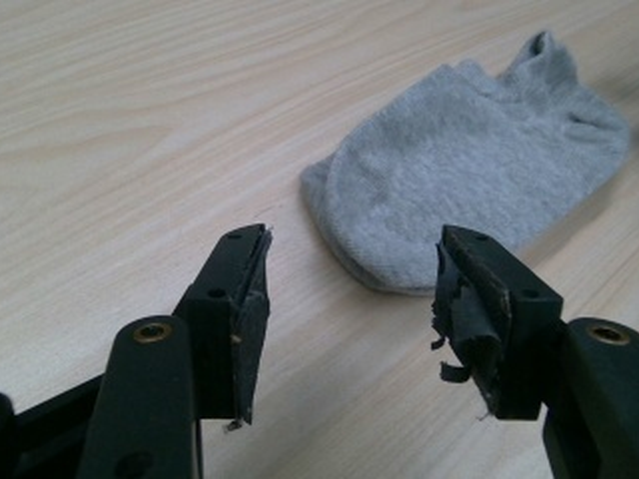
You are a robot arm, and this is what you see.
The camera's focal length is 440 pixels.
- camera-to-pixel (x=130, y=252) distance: 14.9 cm.
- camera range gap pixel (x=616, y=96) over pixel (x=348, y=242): 8.8 cm.
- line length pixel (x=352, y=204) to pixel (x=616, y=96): 18.4 cm.
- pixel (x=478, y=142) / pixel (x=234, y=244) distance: 12.7 cm.
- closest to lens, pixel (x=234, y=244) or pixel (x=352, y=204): Pixel (x=234, y=244).
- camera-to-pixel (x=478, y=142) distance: 18.1 cm.
